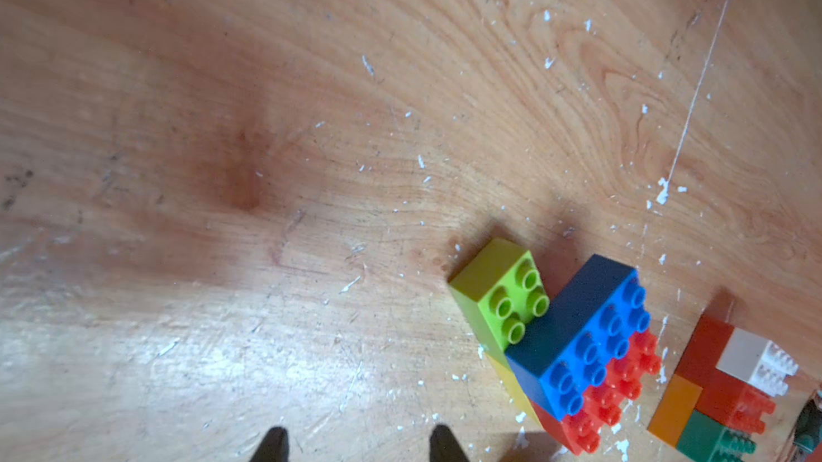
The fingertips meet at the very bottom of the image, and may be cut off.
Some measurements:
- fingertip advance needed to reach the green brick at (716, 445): 4.3 in
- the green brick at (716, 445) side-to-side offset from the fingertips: right by 9.9 in
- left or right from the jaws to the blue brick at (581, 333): right
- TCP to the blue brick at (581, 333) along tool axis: 2.3 in
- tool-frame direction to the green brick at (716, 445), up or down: down
